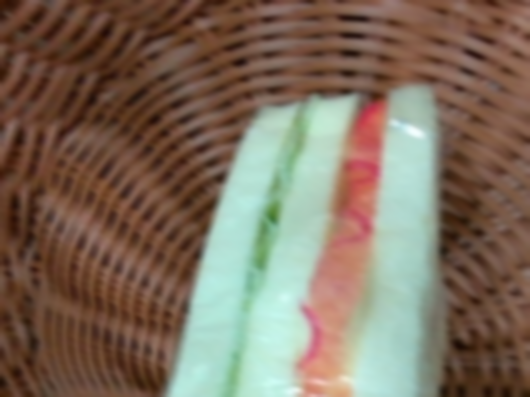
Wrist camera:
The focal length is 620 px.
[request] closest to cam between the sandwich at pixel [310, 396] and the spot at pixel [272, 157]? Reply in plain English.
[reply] The sandwich at pixel [310, 396] is the nearer one.
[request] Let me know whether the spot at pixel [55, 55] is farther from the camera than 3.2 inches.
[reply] yes
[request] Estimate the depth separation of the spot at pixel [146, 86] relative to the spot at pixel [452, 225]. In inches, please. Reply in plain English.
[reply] My estimate is 1.0 inches.
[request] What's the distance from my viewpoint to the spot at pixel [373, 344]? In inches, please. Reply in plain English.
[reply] It's roughly 4.2 inches from the lens.
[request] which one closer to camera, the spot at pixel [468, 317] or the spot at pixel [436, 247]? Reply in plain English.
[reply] The spot at pixel [436, 247] is closer.
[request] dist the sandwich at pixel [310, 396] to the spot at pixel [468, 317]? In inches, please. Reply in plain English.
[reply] Estimated: 3.2 inches.
